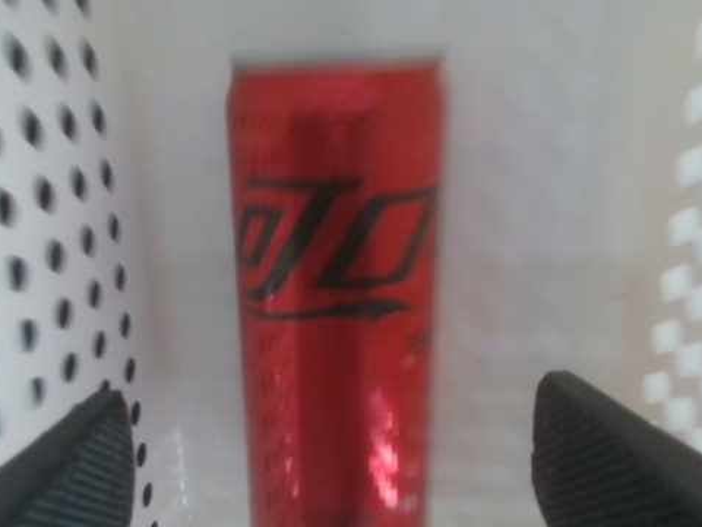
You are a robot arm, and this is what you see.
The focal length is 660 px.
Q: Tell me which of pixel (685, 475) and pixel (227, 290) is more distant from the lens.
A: Pixel (227, 290).
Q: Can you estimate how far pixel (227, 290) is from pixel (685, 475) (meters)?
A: Roughly 0.167 m.
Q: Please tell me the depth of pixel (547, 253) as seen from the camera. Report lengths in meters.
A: Roughly 0.213 m.
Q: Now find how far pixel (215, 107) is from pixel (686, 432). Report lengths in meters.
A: Roughly 0.181 m.
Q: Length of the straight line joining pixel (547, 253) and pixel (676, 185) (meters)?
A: Roughly 0.041 m.
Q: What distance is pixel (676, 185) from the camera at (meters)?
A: Roughly 0.202 m.
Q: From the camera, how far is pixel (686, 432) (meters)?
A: Roughly 0.215 m.
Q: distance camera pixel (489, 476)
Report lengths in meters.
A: Roughly 0.235 m.
